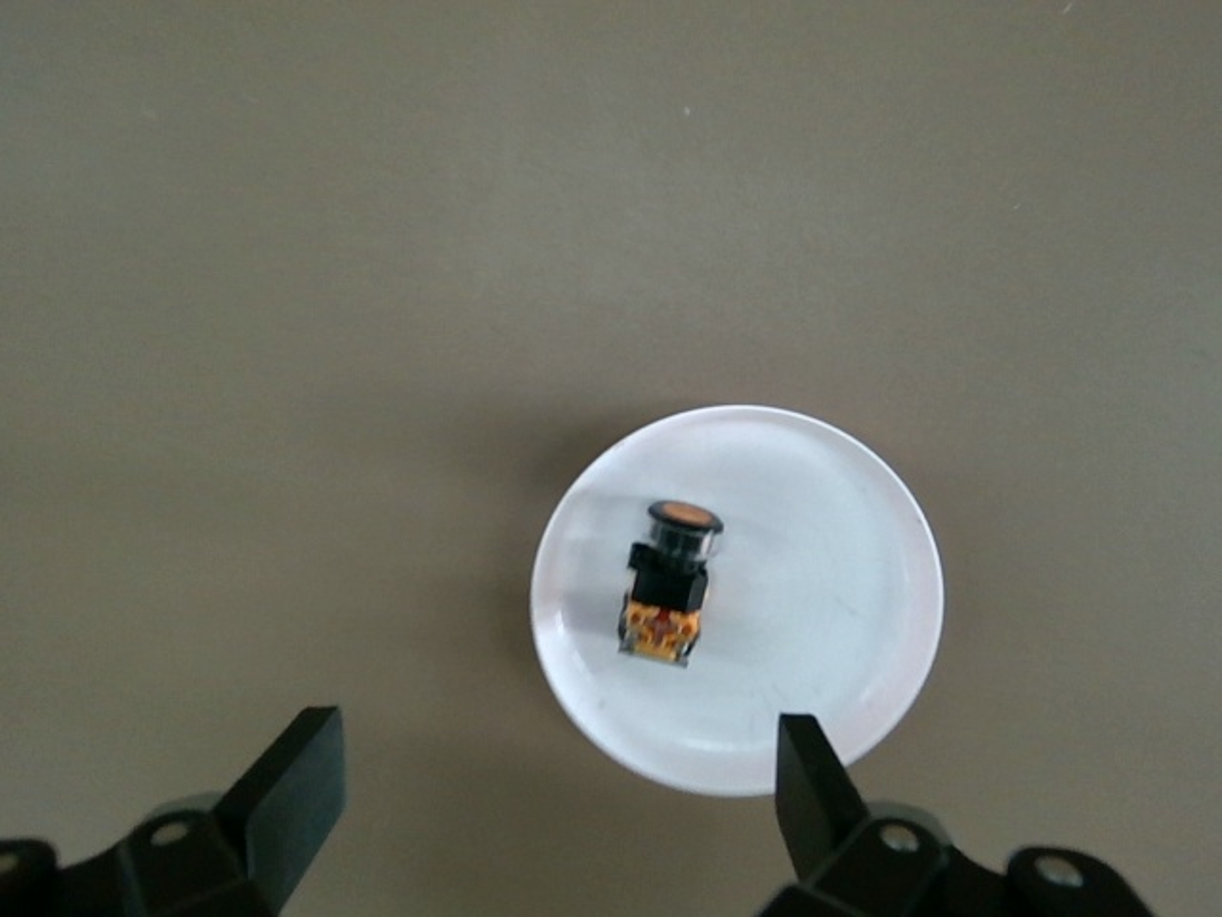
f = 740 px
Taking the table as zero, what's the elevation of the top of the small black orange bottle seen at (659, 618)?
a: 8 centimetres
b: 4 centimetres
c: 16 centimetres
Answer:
b: 4 centimetres
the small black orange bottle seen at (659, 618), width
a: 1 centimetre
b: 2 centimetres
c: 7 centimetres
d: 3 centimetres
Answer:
d: 3 centimetres
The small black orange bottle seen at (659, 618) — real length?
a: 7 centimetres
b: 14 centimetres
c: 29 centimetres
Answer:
a: 7 centimetres
